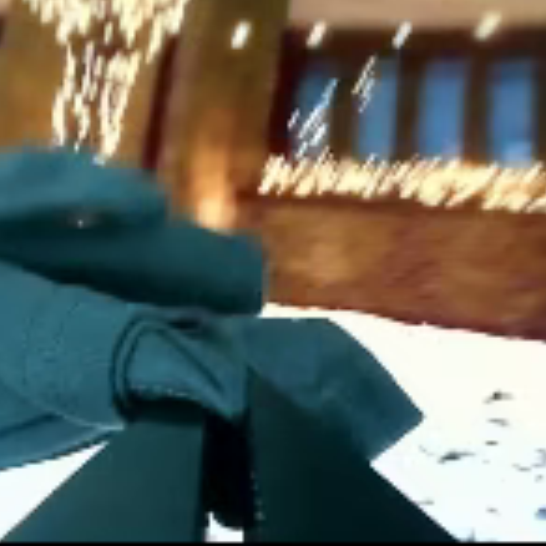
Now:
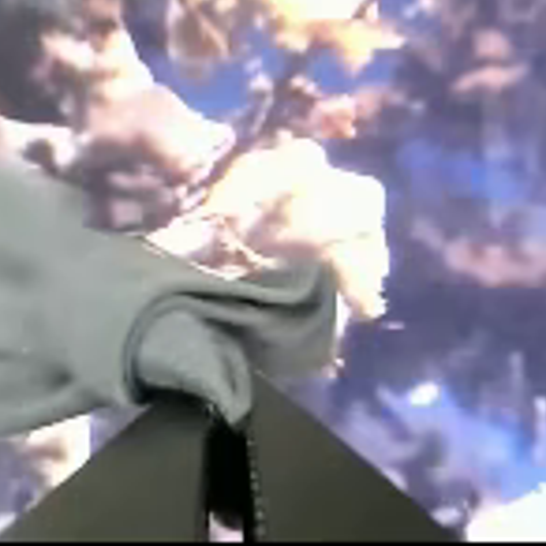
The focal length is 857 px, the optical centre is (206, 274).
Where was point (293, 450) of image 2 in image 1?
on the gripper
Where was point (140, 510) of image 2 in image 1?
on the gripper
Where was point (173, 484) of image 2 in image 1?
on the gripper
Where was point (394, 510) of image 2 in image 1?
on the gripper
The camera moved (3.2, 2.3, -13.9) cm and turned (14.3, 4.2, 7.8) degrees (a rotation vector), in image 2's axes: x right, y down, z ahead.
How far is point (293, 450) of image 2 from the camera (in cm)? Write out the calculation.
Match in image 1: it moves with the camera, so can't triangulate
Depth ≈ 12.5 cm
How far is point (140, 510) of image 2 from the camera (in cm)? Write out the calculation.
Match in image 1: it moves with the camera, so can't triangulate
Depth ≈ 10.6 cm
